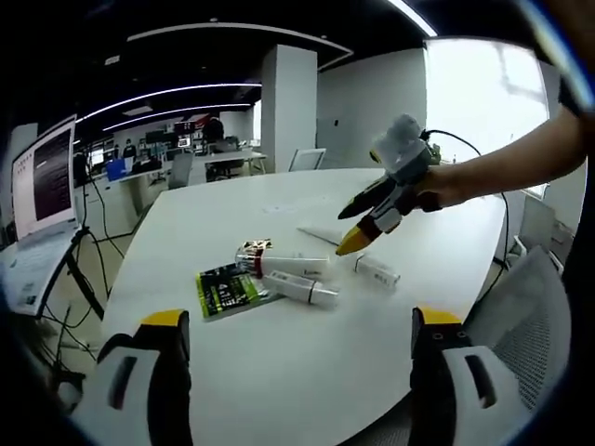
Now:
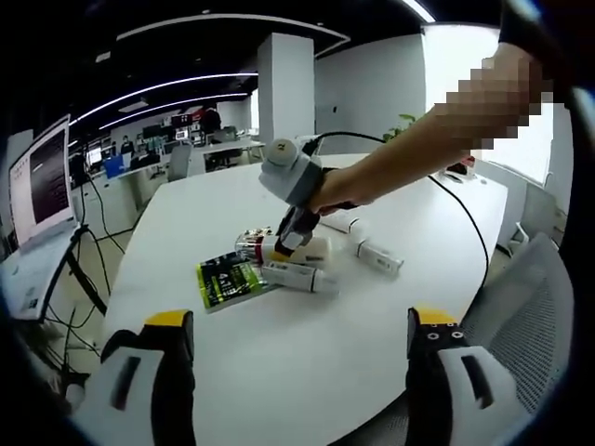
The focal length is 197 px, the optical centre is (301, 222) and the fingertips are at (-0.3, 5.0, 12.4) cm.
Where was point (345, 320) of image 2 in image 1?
[344, 330]
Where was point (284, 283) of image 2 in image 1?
[283, 293]
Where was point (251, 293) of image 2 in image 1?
[250, 304]
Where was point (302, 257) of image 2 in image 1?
[301, 271]
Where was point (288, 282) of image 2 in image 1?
[288, 291]
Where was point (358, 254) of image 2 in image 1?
[355, 269]
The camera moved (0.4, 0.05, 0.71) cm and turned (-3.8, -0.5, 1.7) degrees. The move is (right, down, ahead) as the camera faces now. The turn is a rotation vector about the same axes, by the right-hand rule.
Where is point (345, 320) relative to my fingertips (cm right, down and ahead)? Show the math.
Same point in image 1: (344, 330)
Lens distortion: too large to triangulate
Estimated depth ~ 23.9 cm
Right of the camera ~ 5.9 cm
Down from the camera ~ 13.3 cm
Offset = (right, down, depth) - fingertips = (5.9, 13.3, 23.9) - (-0.3, 5.0, 12.4) = (6.2, 8.3, 11.5) cm
Is that point where the fingertips would close? no
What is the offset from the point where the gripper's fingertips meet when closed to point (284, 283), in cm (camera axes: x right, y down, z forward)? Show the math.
Same point in image 1: (283, 293)
Lens distortion: small
With the camera's turn undone = (283, 293) rotated by (3.8, 0.5, -1.7) degrees = (287, 279)
Shift in y = 279 - 283 = -4 px, too small to triangulate
Estimated depth ~ 28.9 cm
Right of the camera ~ -2.7 cm
Down from the camera ~ 9.4 cm
Offset = (right, down, depth) - fingertips = (-2.7, 9.4, 28.9) - (-0.3, 5.0, 12.4) = (-2.4, 4.4, 16.5) cm
Is that point where the fingertips would close? no
